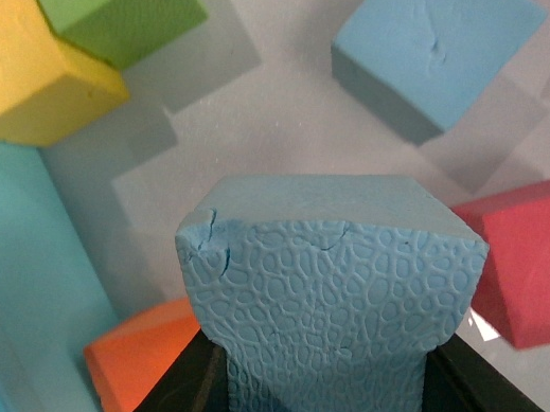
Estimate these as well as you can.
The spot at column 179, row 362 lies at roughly 74mm from the camera.
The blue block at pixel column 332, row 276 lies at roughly 77mm from the camera.
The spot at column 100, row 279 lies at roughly 260mm from the camera.
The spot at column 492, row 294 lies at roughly 180mm from the camera.
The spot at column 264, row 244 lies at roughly 76mm from the camera.
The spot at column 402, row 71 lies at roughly 173mm from the camera.
